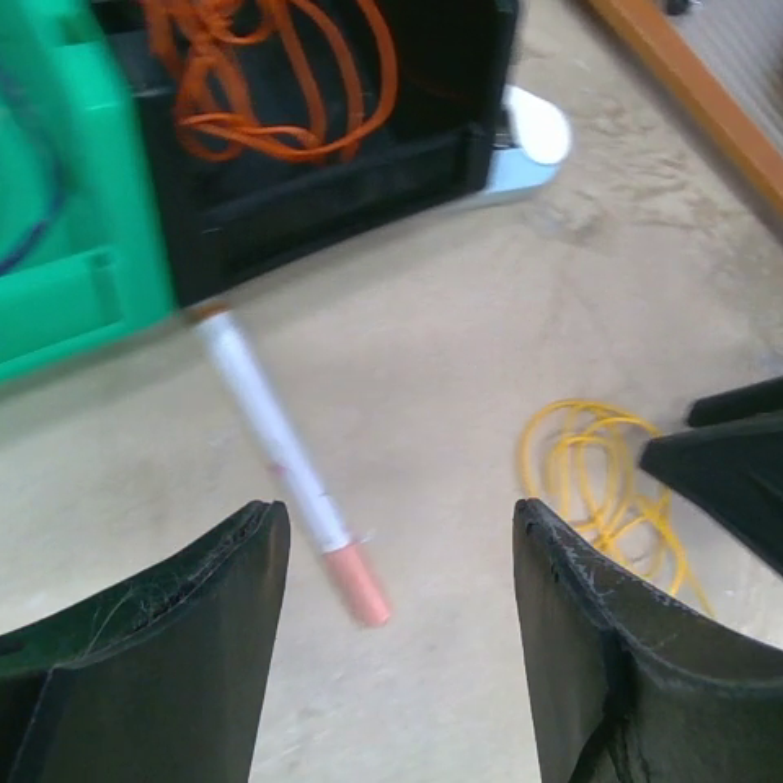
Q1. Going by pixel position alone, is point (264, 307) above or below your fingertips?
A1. Above

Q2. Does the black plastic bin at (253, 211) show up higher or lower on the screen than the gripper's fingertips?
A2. Higher

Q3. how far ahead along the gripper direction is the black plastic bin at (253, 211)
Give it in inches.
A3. 3.5 inches

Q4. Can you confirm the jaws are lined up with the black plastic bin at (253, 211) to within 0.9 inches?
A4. No

